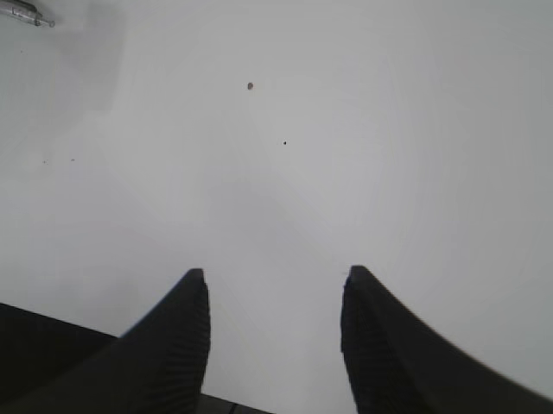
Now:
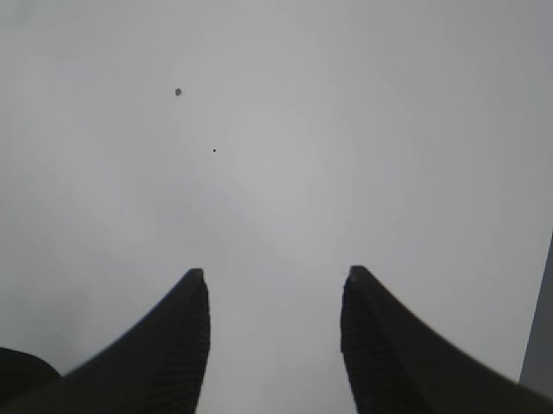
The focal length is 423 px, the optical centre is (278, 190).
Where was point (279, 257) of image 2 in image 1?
[349, 250]
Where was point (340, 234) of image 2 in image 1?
[413, 228]
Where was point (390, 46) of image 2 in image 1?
[469, 29]
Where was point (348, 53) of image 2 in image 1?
[423, 39]
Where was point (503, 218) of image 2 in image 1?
out of view
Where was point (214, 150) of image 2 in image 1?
[285, 143]
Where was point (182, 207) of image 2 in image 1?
[254, 199]
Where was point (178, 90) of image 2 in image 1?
[250, 83]
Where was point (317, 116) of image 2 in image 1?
[389, 106]
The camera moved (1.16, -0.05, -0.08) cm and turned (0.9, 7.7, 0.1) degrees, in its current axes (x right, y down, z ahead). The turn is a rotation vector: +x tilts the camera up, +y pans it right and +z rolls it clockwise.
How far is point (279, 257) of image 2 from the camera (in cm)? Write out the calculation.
Same point in image 1: (349, 250)
Lens distortion: small
With the camera's turn undone = (349, 250) rotated by (-0.9, -7.7, -0.1) degrees = (292, 256)
Shift in x = 292 - 279 = 13 px
Pixels from centre = 292 - 278 = 14 px
Depth = (focal length * move right - pixels from centre * move ahead) / shift = (423 * 1.16 - 14 * (-0.08)) / 13 = (490.68 - (-1.12)) / 13 = 491.8 / 13 = 37.8 cm
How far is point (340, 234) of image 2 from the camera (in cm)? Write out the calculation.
Same point in image 1: (413, 228)
Lens distortion: small
With the camera's turn undone = (413, 228) rotated by (-0.9, -7.7, -0.1) degrees = (353, 233)
Shift in x = 353 - 340 = 13 px
Pixels from centre = 353 - 278 = 75 px
Depth = (focal length * move right - pixels from centre * move ahead) / shift = (423 * 1.16 - 75 * (-0.08)) / 13 = (490.68 - (-6)) / 13 = 496.68 / 13 = 38.2 cm
